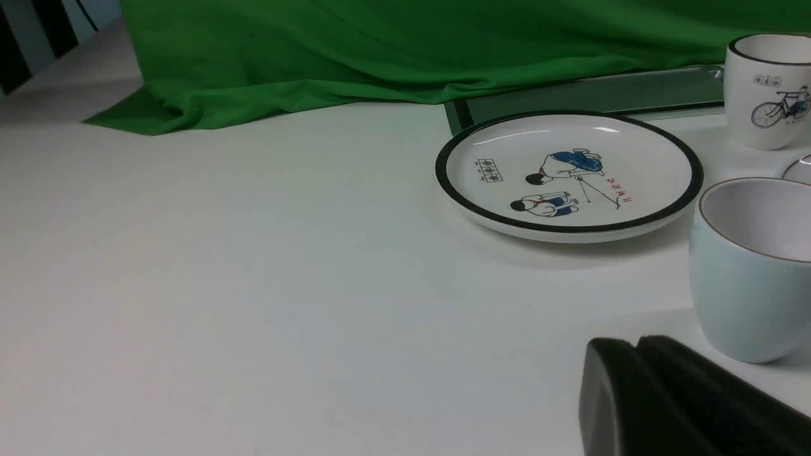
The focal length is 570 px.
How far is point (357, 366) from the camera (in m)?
0.308
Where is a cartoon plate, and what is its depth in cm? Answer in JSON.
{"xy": [559, 176], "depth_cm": 44.3}
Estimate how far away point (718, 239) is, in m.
0.258
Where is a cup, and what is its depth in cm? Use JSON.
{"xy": [767, 67], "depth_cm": 41.3}
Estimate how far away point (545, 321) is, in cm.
32.4
